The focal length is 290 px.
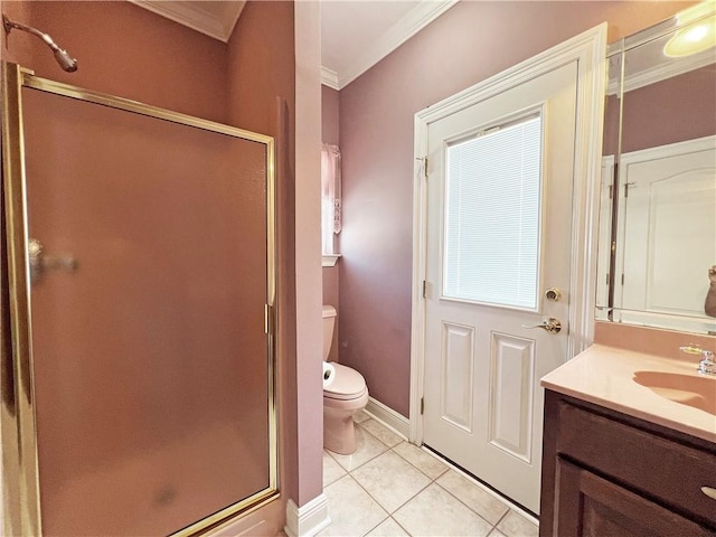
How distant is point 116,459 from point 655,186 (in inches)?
84.5

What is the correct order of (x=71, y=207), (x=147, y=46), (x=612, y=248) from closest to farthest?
(x=71, y=207), (x=612, y=248), (x=147, y=46)

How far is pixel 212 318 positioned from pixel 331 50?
1906mm

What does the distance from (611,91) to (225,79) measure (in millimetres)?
2164

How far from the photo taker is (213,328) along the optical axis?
3.84 ft

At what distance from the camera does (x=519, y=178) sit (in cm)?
132

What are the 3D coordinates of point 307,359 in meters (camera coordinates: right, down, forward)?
(-0.21, 0.38, 1.21)

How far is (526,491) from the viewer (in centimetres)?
131

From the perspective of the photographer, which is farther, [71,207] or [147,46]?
[147,46]

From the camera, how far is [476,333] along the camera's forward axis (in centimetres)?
150

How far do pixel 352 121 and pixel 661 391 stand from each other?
219cm

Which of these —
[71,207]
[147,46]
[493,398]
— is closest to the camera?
[71,207]

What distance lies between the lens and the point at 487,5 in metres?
1.37

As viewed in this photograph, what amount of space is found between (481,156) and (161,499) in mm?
2026

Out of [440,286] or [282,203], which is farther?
[440,286]

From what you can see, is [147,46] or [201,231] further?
[147,46]

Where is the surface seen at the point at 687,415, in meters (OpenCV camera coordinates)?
(0.73, 0.33, 0.64)

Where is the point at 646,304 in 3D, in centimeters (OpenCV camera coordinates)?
(105, 13, 105)

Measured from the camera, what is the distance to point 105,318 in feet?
3.20

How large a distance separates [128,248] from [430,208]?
1.42 metres

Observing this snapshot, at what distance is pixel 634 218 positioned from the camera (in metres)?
1.06

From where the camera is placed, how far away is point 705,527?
60cm

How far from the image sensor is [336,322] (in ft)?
7.65
